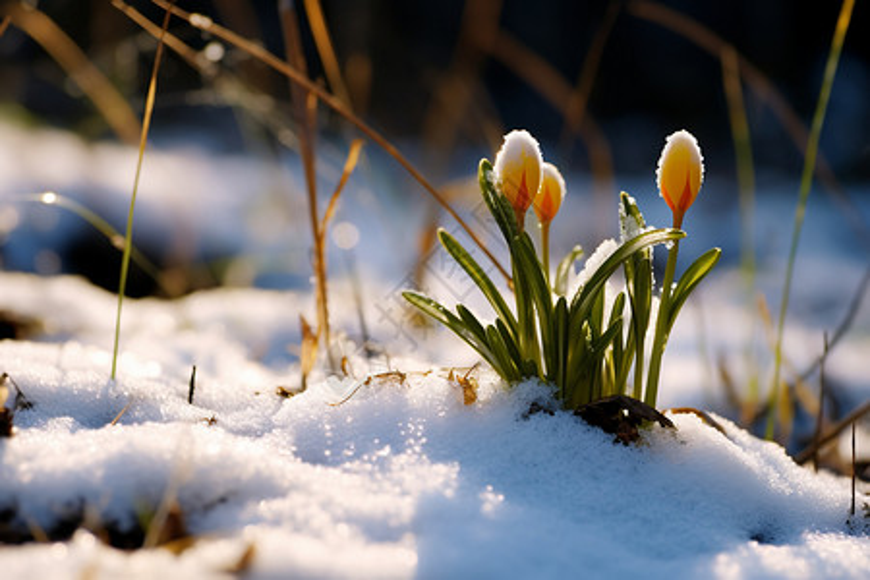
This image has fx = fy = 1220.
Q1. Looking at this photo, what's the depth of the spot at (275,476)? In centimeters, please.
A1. 31.8 centimeters

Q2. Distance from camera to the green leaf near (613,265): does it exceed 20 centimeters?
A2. yep

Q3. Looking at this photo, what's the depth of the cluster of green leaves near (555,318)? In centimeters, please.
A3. 35.9 centimeters

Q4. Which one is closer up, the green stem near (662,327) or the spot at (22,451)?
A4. the spot at (22,451)

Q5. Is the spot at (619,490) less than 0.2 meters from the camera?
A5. nope

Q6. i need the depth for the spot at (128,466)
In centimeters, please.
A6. 31.1 centimeters

